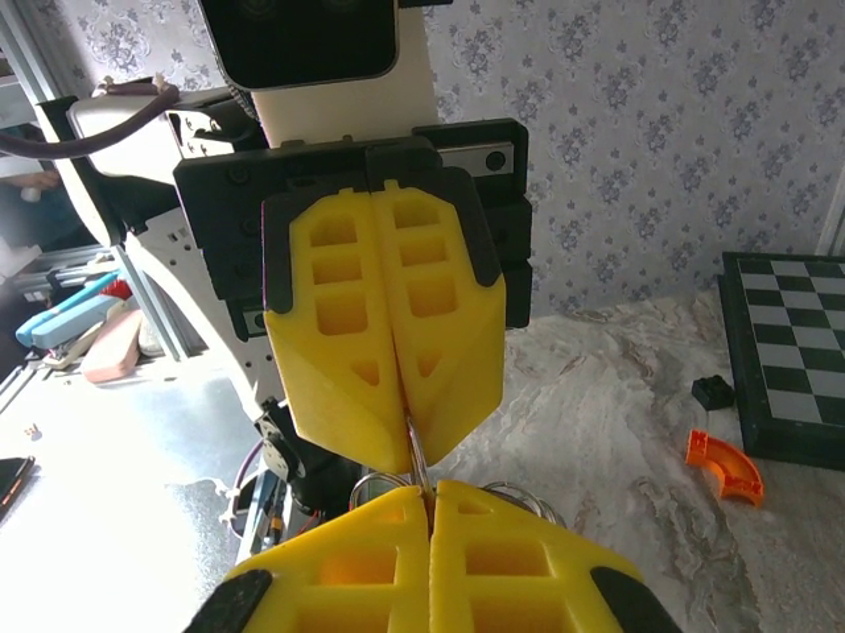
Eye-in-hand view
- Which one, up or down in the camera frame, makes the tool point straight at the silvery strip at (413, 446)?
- Up
